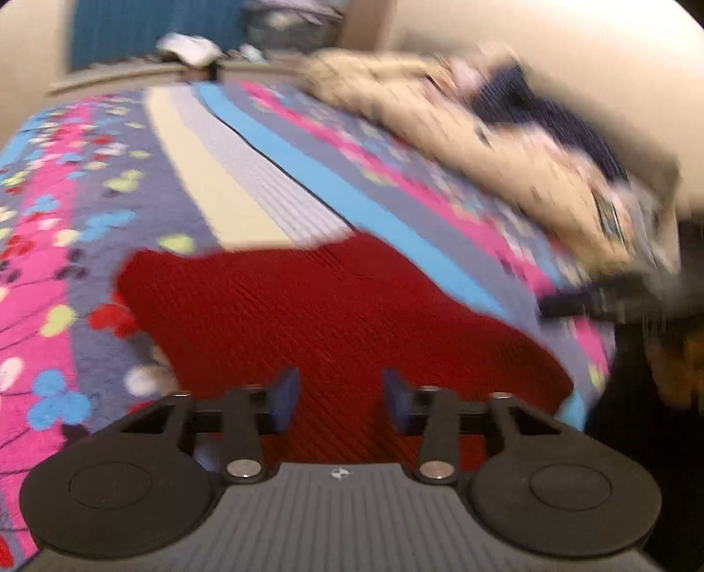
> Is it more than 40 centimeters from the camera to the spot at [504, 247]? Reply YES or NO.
YES
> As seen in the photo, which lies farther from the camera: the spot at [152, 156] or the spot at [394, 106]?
Looks like the spot at [394, 106].
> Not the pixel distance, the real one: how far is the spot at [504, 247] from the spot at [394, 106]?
The distance is about 66.9 centimeters.
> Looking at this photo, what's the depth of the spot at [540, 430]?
7.0 centimeters from the camera.
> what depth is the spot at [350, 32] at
Its depth is about 179.6 centimeters.
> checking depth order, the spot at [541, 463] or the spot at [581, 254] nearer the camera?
The spot at [541, 463] is nearer the lens.
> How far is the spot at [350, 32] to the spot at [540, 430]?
The distance is about 257.5 centimeters.
